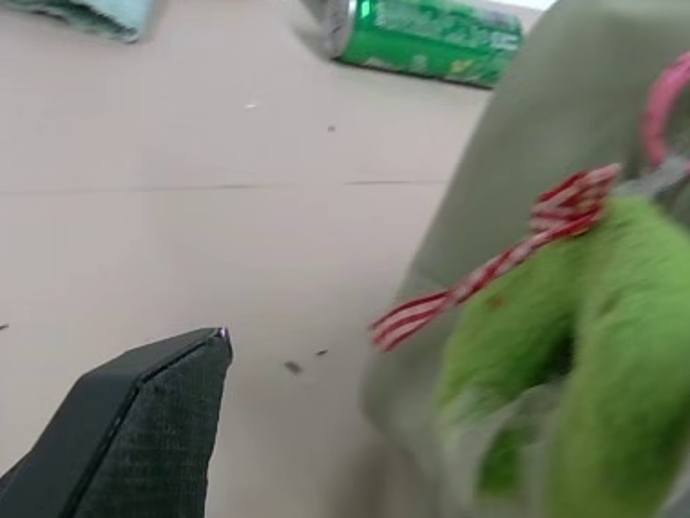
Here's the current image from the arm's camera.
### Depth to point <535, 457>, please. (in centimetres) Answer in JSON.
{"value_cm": 10.9}

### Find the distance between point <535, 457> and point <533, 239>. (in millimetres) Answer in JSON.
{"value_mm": 34}

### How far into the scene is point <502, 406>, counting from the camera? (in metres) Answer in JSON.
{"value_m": 0.116}

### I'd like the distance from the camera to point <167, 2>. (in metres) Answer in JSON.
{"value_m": 0.519}

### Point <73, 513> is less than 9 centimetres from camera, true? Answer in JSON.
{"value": true}

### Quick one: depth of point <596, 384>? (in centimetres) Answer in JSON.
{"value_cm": 9.7}

